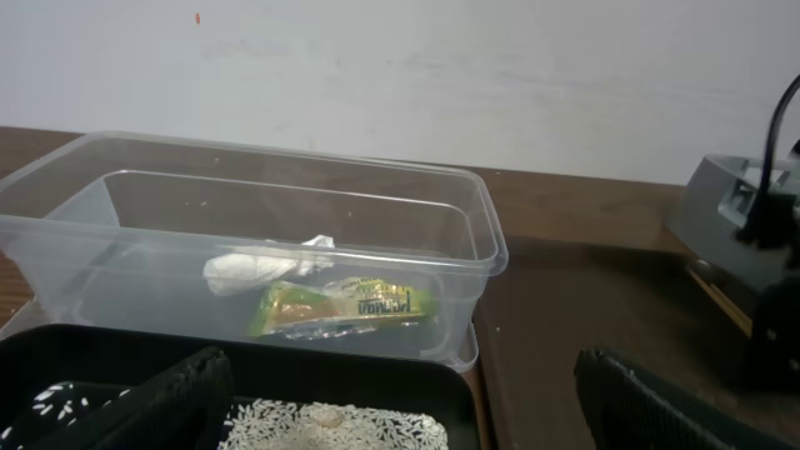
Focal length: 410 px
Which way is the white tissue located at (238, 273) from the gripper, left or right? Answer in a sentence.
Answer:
With respect to the fingers, the white tissue located at (238, 273) is located on the left.
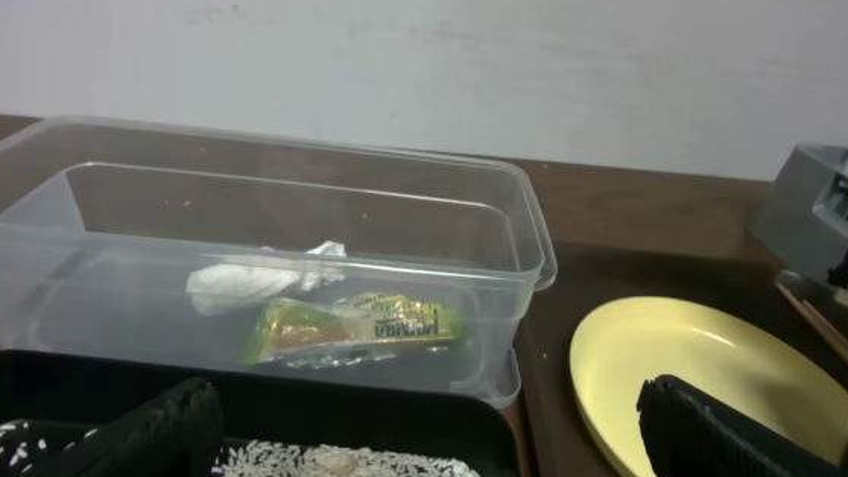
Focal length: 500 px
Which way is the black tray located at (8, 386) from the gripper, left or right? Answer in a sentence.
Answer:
With respect to the fingers, the black tray located at (8, 386) is located on the left.
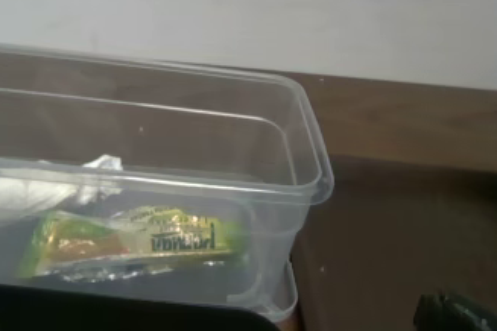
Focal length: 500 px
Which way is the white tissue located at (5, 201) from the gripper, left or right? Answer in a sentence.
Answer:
With respect to the fingers, the white tissue located at (5, 201) is located on the left.
